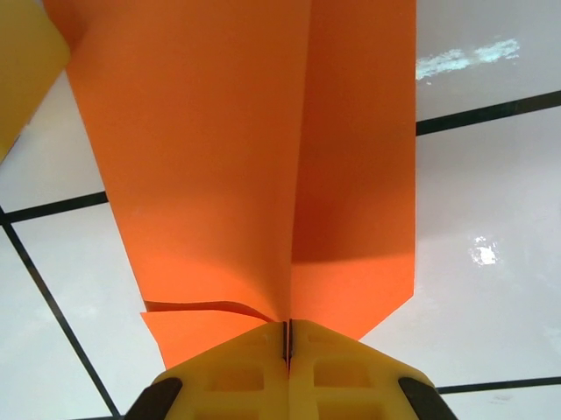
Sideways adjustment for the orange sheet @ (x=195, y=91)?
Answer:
0.024 meters left.
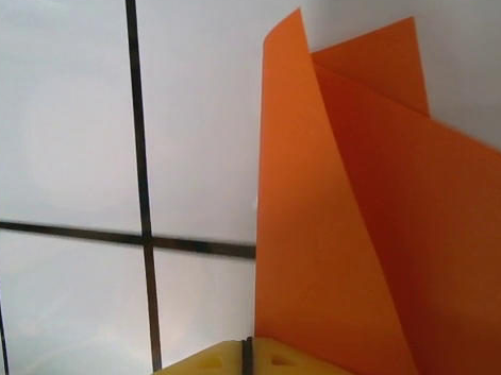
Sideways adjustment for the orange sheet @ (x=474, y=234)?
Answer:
0.034 meters right.
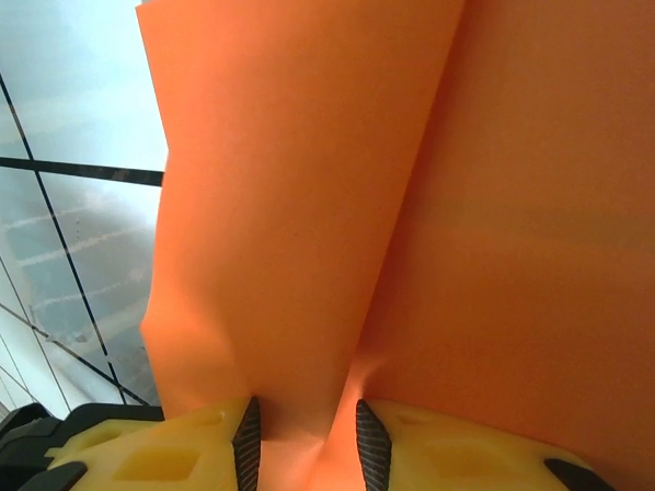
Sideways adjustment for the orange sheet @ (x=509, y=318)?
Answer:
0.028 meters right.
